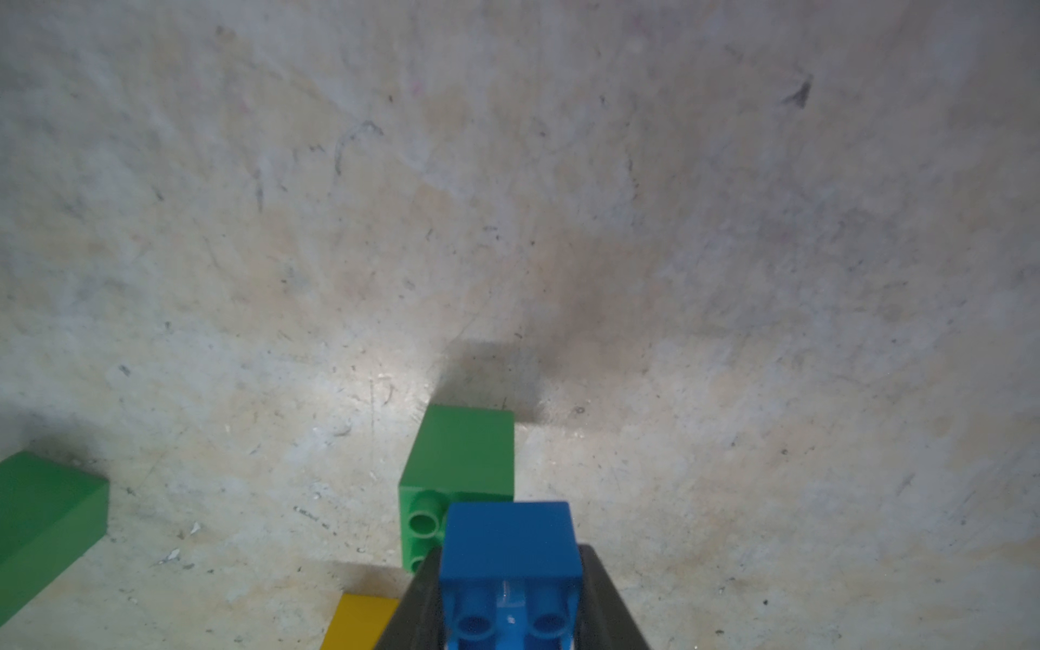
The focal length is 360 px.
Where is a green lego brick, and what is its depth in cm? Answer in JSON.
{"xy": [460, 459], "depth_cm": 11.0}
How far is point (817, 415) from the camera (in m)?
0.133
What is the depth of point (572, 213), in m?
0.107
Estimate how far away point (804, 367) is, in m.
0.125
